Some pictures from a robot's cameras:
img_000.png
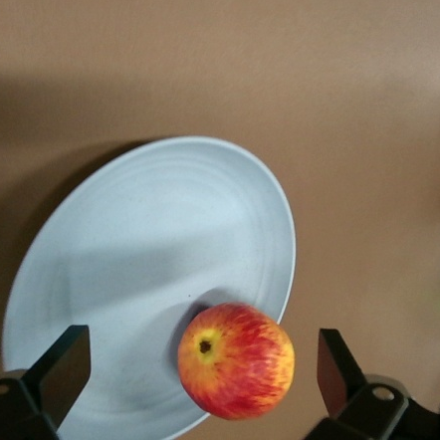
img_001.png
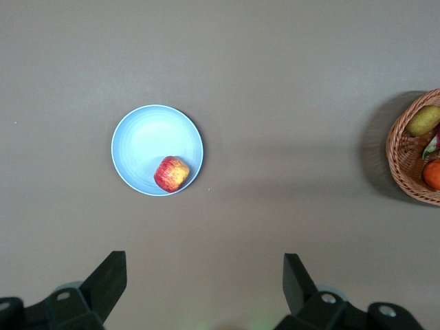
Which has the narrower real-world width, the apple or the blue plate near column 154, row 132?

the apple

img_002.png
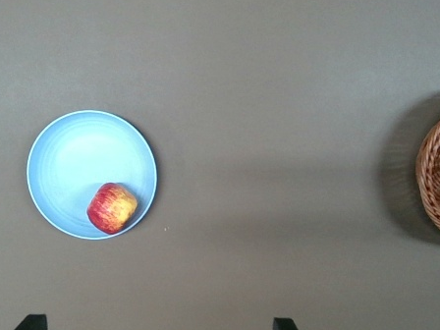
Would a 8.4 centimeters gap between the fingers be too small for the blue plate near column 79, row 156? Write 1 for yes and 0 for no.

1

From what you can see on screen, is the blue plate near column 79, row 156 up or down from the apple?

up

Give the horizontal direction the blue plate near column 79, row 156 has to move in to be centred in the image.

right

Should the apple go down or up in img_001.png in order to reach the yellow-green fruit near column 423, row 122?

up

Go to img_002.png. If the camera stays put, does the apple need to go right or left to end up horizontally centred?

right

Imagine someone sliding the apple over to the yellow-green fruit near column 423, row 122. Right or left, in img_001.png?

right

